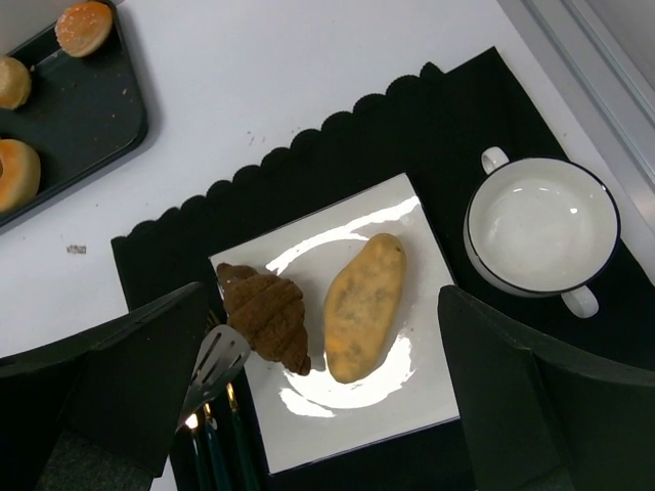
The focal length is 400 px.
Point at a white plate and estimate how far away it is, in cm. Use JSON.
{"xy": [314, 418], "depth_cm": 35.5}
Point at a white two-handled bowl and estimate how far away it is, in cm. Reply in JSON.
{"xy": [542, 222], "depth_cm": 33.1}
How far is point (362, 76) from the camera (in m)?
0.425
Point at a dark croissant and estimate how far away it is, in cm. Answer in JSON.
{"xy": [264, 307], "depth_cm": 35.0}
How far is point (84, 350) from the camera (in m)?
0.083
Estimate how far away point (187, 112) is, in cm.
48.1
